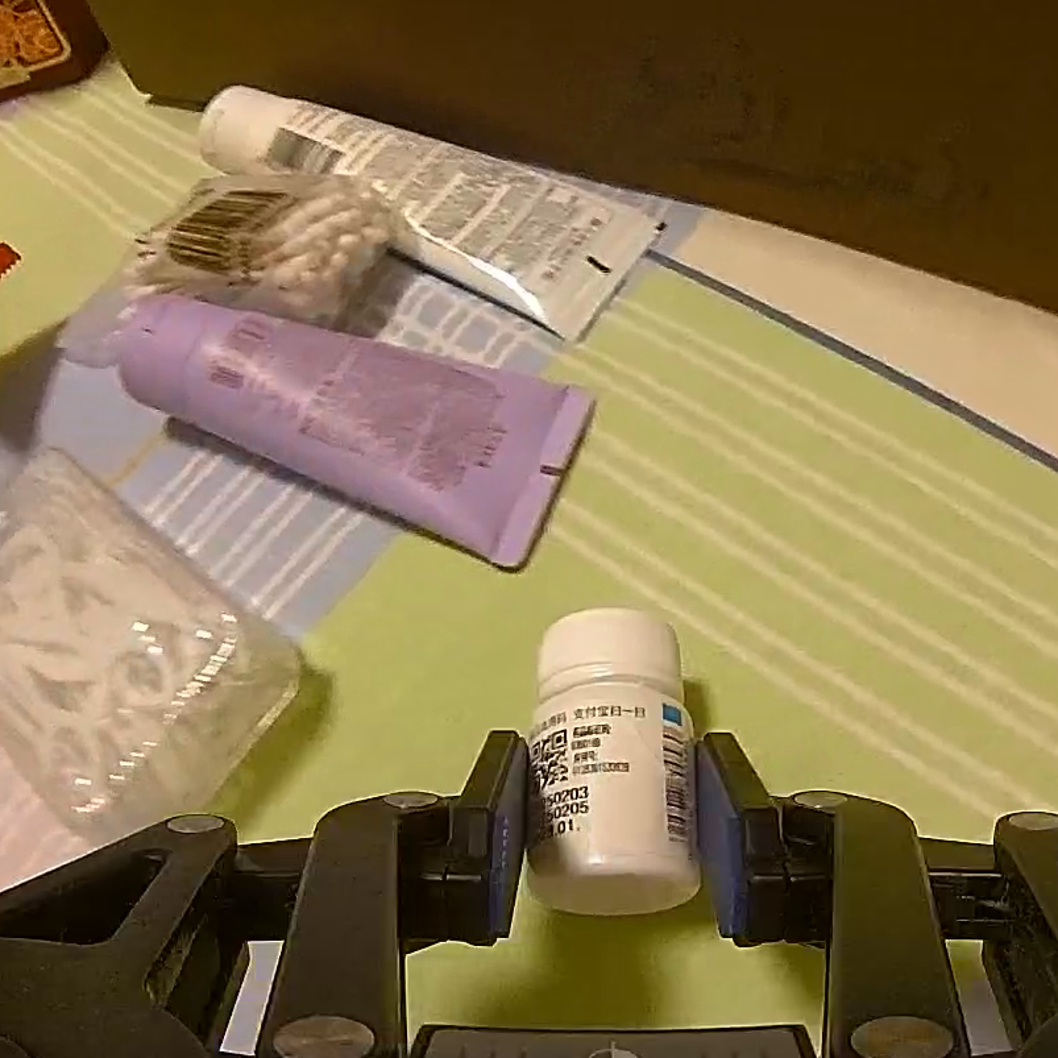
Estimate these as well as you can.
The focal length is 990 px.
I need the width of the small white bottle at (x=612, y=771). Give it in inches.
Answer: Approx. 0.8 in
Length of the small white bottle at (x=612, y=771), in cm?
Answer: Approx. 4.1 cm
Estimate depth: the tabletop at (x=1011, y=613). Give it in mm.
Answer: Approx. 186 mm
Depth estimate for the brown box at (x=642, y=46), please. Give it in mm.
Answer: Approx. 208 mm
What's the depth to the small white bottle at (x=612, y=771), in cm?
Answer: Approx. 11.9 cm
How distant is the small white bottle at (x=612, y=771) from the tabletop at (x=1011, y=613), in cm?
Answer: Approx. 10.5 cm
